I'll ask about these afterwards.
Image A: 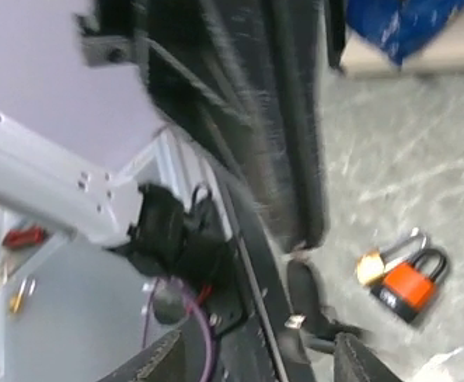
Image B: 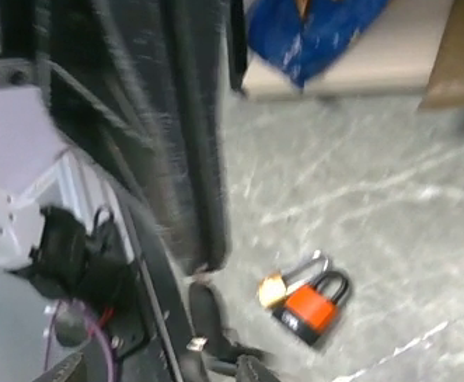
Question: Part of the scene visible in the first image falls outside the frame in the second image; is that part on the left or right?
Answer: Left

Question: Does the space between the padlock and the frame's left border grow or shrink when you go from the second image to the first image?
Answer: Grow

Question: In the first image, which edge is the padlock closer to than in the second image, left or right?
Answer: Right

